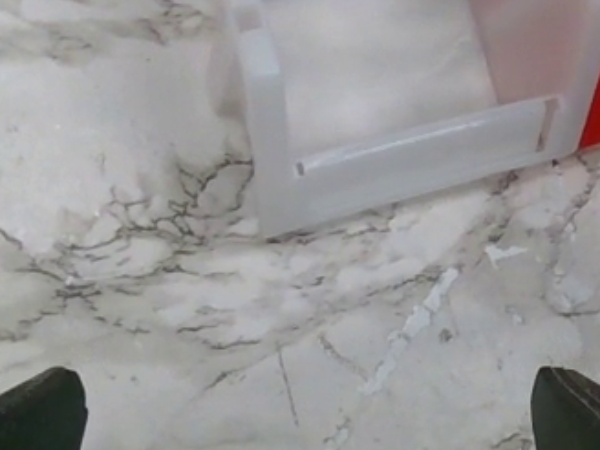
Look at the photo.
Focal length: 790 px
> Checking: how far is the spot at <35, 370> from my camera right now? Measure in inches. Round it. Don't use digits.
eleven inches
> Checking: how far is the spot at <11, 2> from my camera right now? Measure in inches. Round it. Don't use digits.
eleven inches
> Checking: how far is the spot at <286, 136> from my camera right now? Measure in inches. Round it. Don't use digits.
nine inches
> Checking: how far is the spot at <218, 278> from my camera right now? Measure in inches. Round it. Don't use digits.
eleven inches
